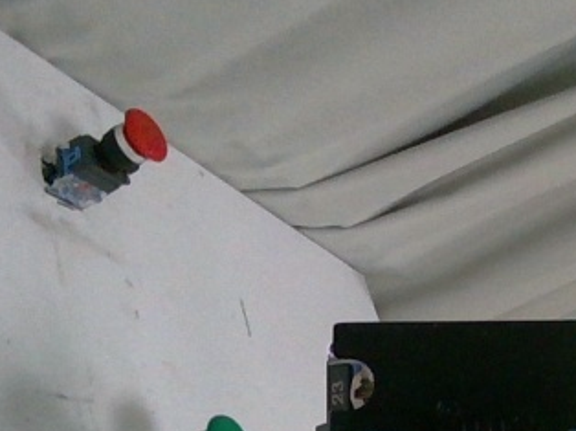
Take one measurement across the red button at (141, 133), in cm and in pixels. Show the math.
True size ≈ 3.4 cm
Endpoints: (125, 117), (164, 156)
Size in the image = √((164 - 125)² + (156 - 117)²) = 55 px
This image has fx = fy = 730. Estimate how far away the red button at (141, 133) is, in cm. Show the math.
Depth = focal length × true size / size in the image = 730 × 3.4 / 55 = 45.1 cm
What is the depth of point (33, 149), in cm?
48.0
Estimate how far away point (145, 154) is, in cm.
46.9
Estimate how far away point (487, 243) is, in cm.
95.1
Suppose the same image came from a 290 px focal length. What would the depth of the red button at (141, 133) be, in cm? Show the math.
Depth = focal length × true size / size in the image = 290 × 3.4 / 55 = 17.9 cm
